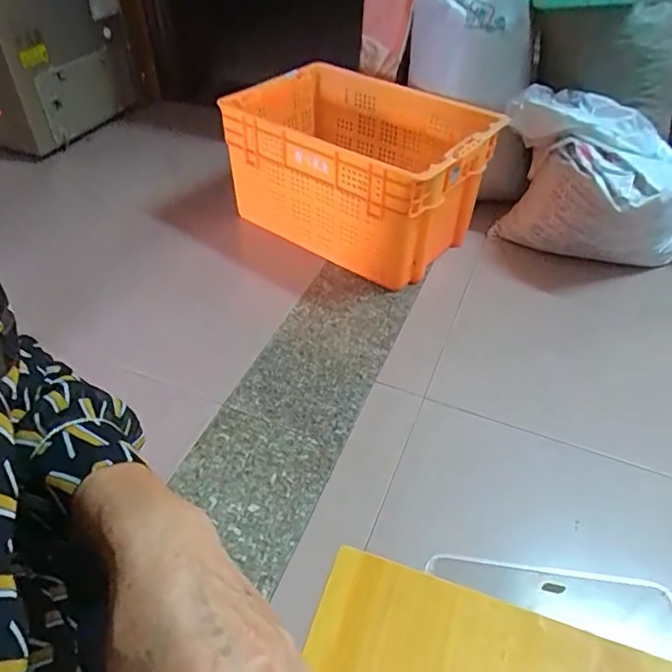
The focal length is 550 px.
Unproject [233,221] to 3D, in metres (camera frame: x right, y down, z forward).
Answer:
(-0.334, -0.372, 1.779)

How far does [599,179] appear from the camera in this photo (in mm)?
1240

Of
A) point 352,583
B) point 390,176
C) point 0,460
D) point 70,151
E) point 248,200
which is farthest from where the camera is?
point 70,151

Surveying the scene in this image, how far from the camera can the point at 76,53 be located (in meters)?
1.648

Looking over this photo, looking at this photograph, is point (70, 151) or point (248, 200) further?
point (70, 151)

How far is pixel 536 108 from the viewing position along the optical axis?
1.320m

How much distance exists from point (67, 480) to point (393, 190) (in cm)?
92.3

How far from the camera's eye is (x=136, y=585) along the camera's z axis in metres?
0.236

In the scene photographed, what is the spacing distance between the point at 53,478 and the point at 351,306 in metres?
1.008

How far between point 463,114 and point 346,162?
0.313m

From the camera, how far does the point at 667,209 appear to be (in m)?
1.284

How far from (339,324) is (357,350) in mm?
93

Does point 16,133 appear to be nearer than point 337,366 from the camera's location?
No

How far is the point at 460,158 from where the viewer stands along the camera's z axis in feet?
3.717

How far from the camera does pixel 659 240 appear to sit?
4.577ft

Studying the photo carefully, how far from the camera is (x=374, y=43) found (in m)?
1.439

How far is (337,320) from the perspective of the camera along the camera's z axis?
4.078 feet

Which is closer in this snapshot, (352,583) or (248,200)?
(352,583)

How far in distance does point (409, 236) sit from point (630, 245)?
61.3 centimetres

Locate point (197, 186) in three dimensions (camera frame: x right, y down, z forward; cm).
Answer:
(-48.4, -52.2, 190.9)

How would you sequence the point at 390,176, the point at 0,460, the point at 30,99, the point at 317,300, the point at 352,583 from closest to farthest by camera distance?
the point at 0,460, the point at 352,583, the point at 390,176, the point at 317,300, the point at 30,99

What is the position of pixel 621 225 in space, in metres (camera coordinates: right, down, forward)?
(0.688, -0.266, 1.320)

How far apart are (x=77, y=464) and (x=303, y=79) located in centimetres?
141.5
